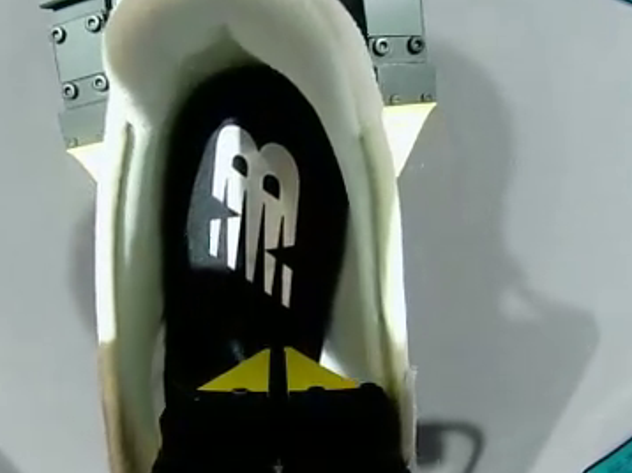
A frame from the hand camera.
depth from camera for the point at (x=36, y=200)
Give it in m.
Around 0.150m.
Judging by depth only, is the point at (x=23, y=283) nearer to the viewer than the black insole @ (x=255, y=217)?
No.
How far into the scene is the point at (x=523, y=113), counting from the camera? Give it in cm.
It's 17.1cm away.
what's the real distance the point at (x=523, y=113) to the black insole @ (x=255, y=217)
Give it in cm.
Around 15.3cm.
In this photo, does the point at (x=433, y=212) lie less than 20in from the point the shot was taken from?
Yes.
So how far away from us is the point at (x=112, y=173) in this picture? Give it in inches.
Around 2.9in.
